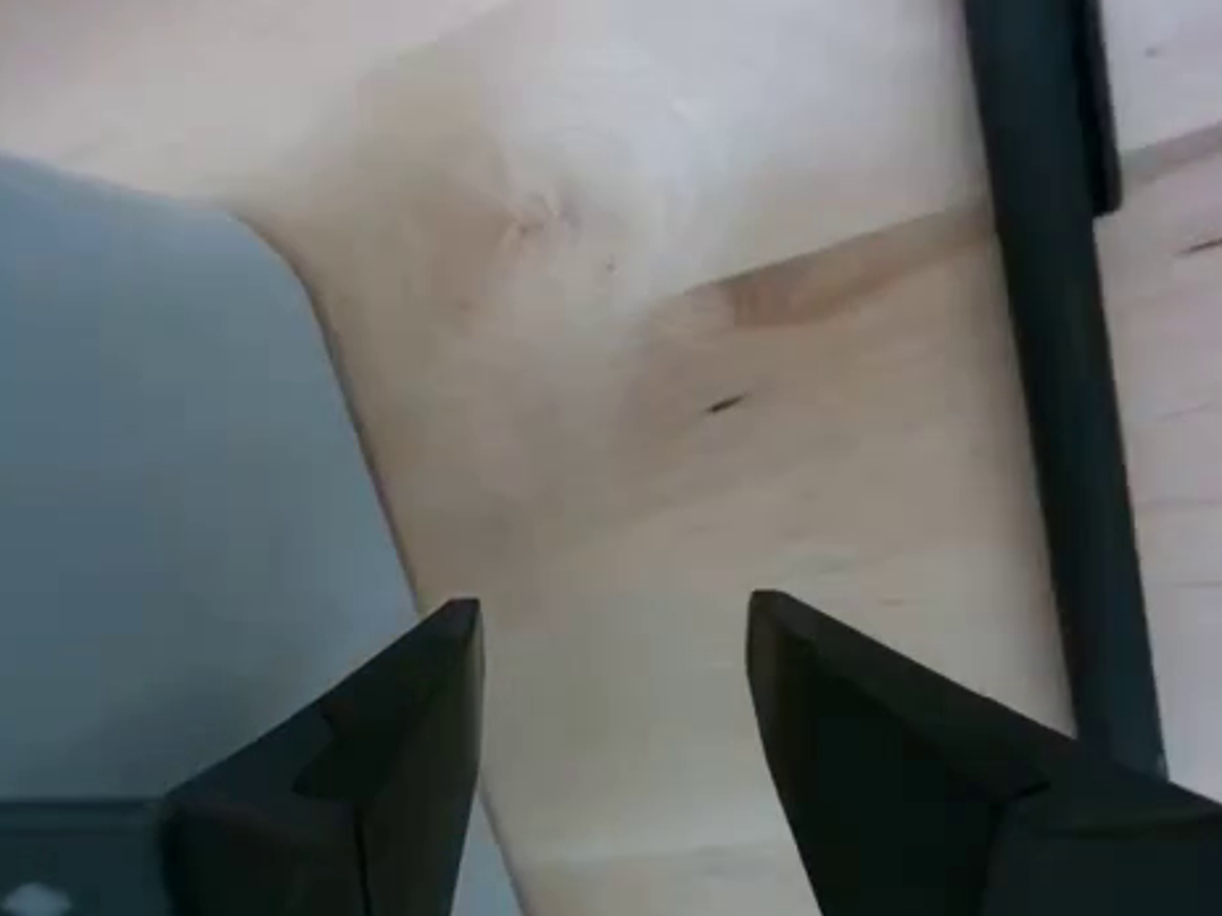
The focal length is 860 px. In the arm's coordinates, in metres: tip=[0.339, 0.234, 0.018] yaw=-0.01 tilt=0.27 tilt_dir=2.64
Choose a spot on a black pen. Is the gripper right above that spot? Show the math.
Black pen: at (1051, 344)
Spot straight below the gripper: (634, 576)
Offset right in the image: about 0.051 m
Offset up in the image: about 0.036 m
Image right, in the arm's axes = (cos(yaw), sin(yaw)) = (cos(-0.01), sin(-0.01)) = (1.000, -0.010)
Image up, in the arm's axes = (-sin(yaw), cos(yaw)) = (0.010, 1.000)
Move = offset right * image right + offset up * image up = 0.051 * (1.000, -0.010) + 0.036 * (0.010, 1.000) = (0.051, 0.035) m
New position = tip + move = (0.339, 0.234) + (0.051, 0.035) = (0.390, 0.269) m
Distance to move = sqrt(0.051^2 + 0.035^2) = 0.062 m
Lined up (within 0.02 m)? 0.062 >= 0.02, so no
